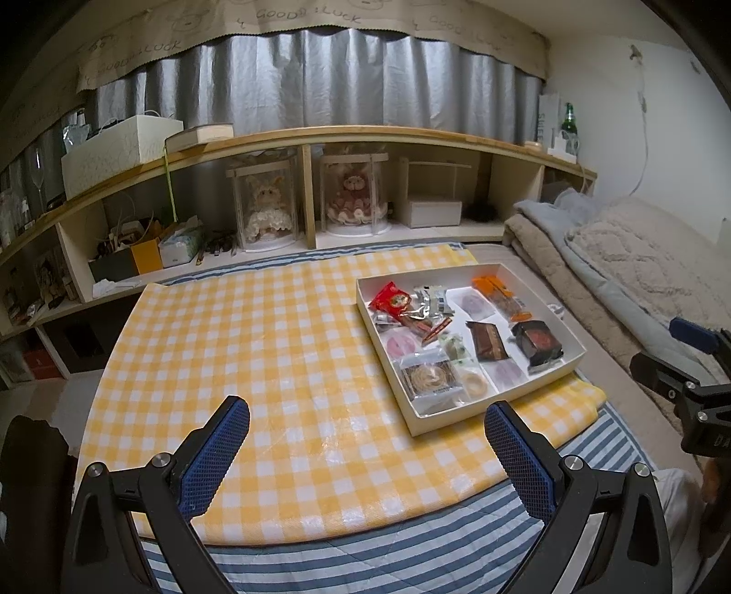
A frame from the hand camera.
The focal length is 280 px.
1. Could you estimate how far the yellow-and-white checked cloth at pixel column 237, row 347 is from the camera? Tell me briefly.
Somewhere near 39.8 centimetres.
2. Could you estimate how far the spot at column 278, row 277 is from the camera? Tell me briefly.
Somewhere near 52.9 centimetres.
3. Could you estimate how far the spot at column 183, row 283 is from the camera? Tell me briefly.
Somewhere near 51.2 centimetres.
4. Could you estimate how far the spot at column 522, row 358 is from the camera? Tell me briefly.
Somewhere near 40.1 centimetres.
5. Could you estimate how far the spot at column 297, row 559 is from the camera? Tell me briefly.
Somewhere near 19.9 centimetres.
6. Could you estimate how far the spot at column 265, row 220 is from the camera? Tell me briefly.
Somewhere near 61.1 centimetres.
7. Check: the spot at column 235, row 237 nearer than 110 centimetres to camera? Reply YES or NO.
YES
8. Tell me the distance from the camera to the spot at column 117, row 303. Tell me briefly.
The depth is 53.8 centimetres.
